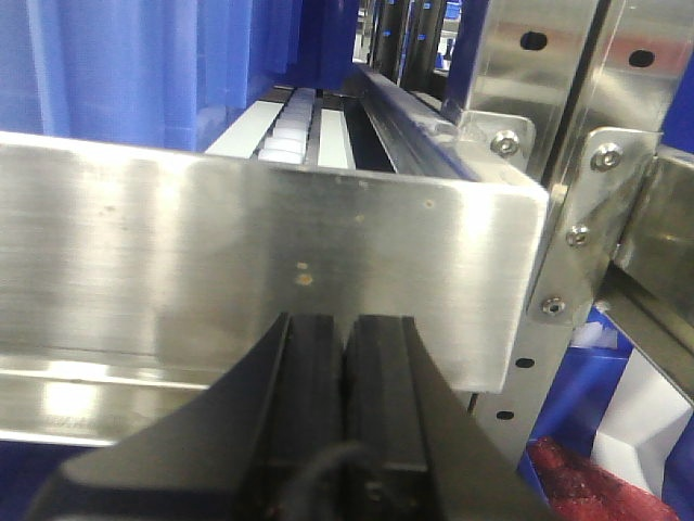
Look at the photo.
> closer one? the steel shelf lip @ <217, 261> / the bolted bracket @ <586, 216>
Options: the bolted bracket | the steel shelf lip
the steel shelf lip
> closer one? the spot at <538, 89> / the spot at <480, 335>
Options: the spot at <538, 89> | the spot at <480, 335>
the spot at <480, 335>
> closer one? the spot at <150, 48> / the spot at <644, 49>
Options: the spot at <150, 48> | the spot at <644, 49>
the spot at <150, 48>
